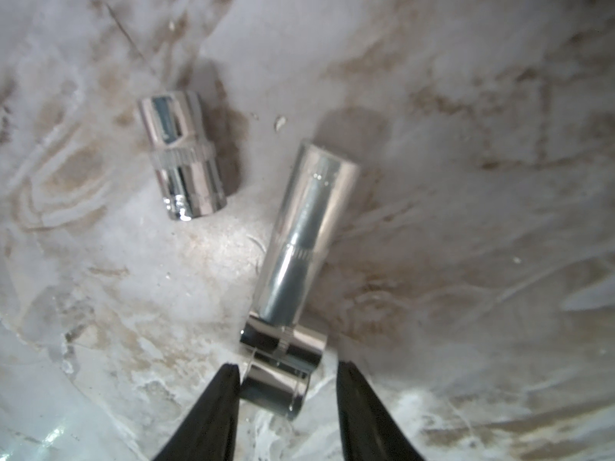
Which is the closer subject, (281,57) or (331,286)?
(281,57)

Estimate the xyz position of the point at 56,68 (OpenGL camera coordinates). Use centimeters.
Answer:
(-7.6, 4.5, -7.2)

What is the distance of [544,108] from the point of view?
65mm

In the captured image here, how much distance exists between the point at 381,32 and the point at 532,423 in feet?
0.425

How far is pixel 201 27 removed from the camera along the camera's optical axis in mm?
65

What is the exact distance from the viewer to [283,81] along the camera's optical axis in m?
0.068

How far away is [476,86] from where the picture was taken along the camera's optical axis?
0.064m

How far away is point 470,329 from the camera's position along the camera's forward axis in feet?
0.287

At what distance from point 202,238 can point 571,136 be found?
0.340 feet

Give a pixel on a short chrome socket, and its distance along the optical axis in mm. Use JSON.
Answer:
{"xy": [273, 387], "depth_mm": 82}

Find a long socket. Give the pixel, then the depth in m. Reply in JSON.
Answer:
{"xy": [305, 235], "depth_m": 0.069}

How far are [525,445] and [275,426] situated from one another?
97mm

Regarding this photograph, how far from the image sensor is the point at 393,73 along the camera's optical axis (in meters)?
0.065

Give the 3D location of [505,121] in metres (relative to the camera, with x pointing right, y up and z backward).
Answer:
(0.048, 0.025, -0.066)

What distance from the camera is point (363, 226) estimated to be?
0.079m

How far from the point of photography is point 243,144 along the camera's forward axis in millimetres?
75

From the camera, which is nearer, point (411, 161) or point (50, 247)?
point (411, 161)

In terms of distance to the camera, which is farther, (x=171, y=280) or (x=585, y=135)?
(x=171, y=280)

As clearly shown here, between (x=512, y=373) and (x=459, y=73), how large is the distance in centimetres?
9.0
